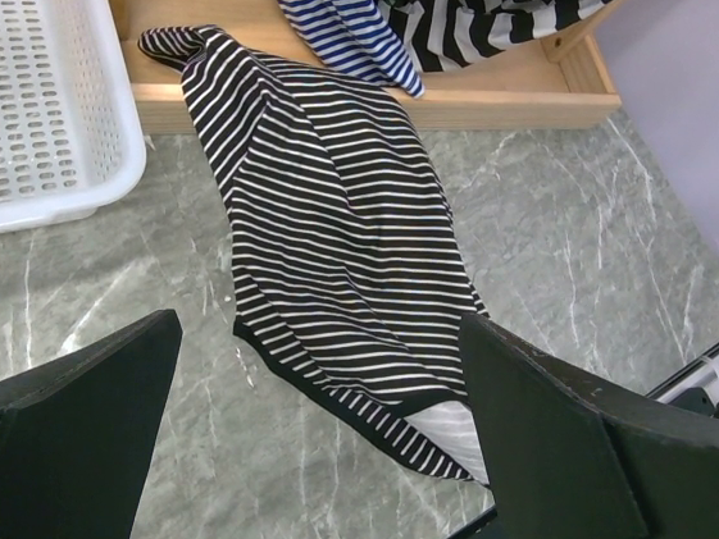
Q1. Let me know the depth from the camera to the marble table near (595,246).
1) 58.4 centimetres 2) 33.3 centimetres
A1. 1)

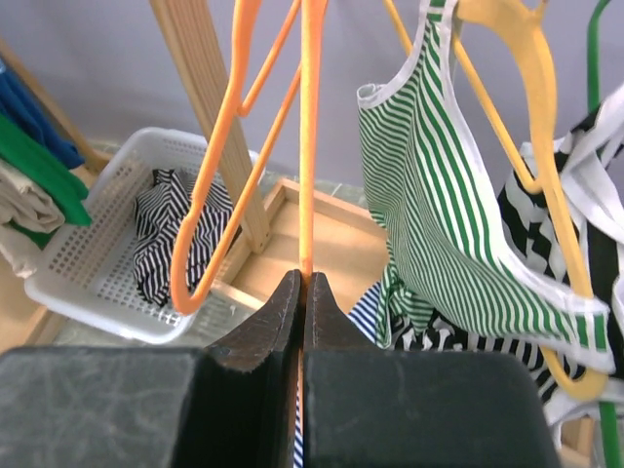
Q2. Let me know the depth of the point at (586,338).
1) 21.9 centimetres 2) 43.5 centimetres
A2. 1)

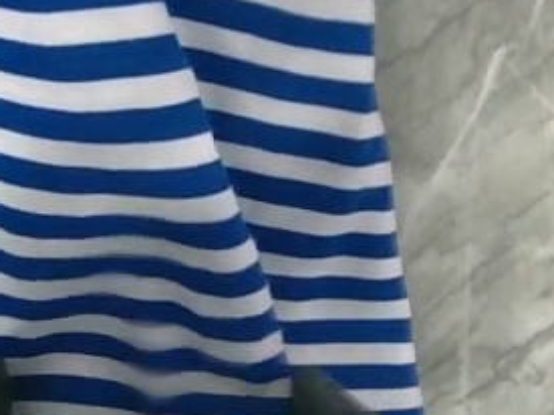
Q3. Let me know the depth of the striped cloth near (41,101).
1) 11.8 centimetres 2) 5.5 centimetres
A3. 1)

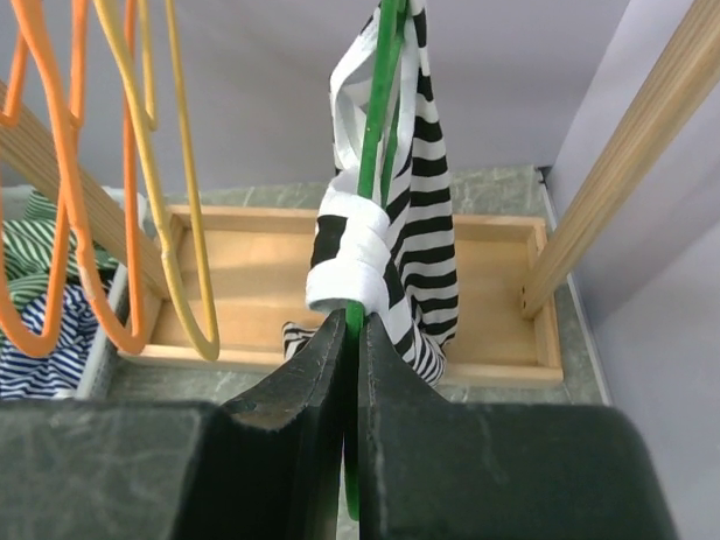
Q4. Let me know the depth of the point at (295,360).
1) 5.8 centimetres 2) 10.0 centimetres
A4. 2)

